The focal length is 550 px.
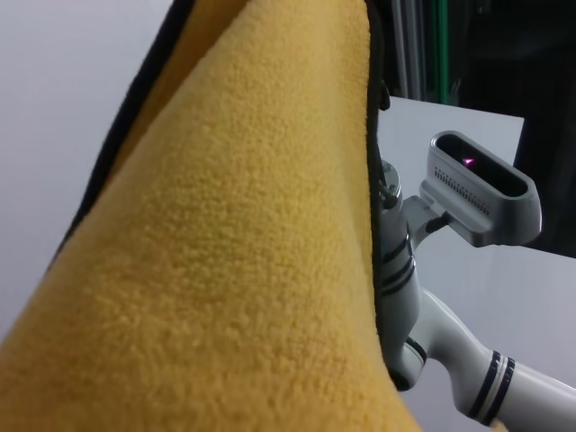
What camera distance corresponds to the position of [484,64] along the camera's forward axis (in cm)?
219.4

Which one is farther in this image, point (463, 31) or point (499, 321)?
point (463, 31)

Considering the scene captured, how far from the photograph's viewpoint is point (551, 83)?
2.27 m

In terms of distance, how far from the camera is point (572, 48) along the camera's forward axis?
2.12 meters

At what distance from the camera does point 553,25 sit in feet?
6.75

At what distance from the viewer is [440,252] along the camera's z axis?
0.92 metres

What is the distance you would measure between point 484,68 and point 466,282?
1.58 m

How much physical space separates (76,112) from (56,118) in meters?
0.03

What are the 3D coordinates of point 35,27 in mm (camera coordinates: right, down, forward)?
(-217, -169, 488)

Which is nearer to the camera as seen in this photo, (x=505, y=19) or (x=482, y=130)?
(x=482, y=130)

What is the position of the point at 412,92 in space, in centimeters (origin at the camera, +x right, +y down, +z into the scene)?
(47.0, -45.5, 198.1)

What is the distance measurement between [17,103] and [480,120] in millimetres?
855

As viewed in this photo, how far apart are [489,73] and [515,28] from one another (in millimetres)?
204

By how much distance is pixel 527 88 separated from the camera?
2.29 m

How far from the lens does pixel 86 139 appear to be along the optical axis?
1.857ft

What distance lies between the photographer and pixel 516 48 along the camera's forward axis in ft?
6.99

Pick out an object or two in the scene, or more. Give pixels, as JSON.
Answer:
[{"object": "towel", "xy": [226, 253]}]

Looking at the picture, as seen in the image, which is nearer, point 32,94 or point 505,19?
point 32,94
